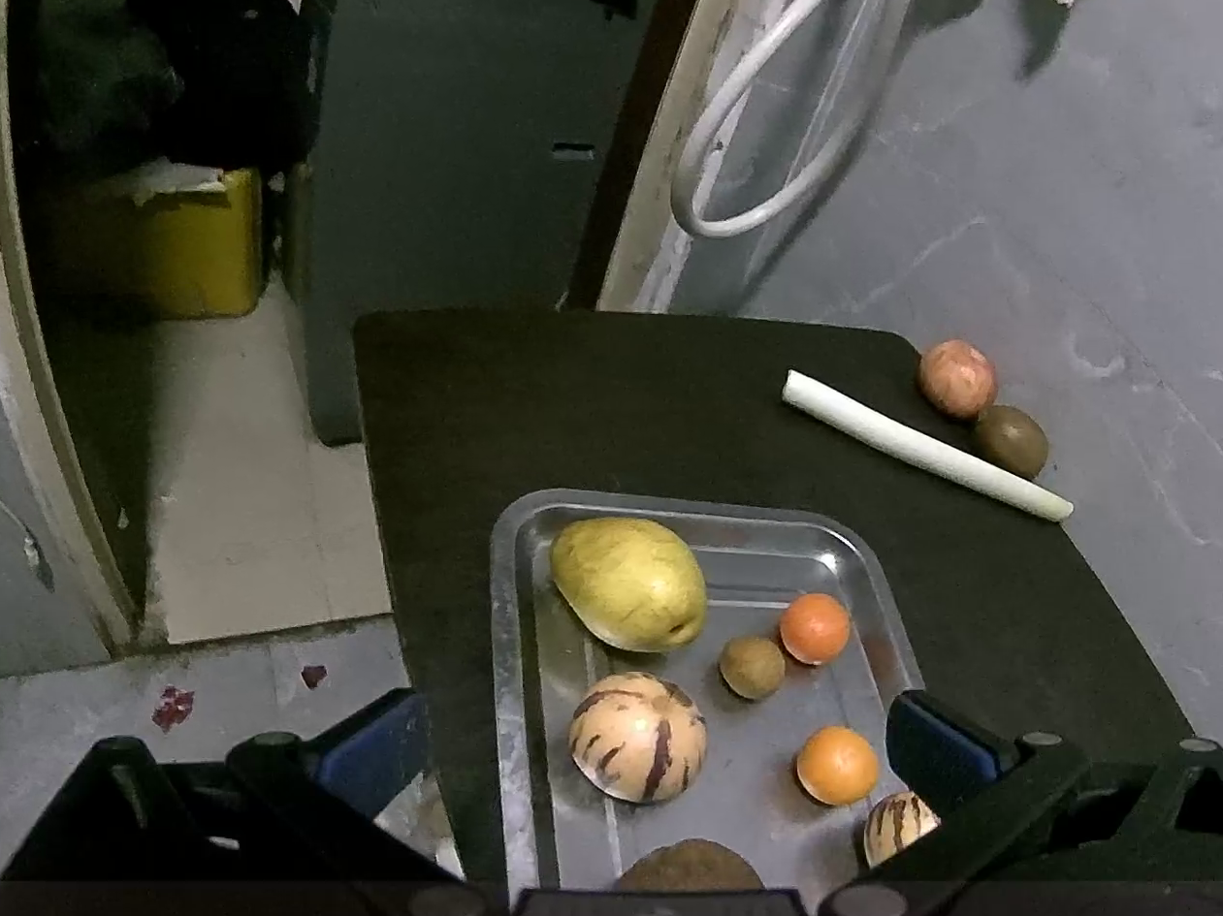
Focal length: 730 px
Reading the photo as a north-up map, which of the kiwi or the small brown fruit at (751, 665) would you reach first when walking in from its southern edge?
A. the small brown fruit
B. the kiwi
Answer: A. the small brown fruit
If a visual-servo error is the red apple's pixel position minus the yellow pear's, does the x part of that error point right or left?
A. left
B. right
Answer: B. right
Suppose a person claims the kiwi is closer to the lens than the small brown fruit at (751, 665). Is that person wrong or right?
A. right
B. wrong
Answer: B. wrong
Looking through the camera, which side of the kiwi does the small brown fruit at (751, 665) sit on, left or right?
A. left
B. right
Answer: A. left
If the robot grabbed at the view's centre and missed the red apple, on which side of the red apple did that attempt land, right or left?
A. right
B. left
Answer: B. left
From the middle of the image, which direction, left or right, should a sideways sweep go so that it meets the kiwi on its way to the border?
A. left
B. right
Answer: B. right
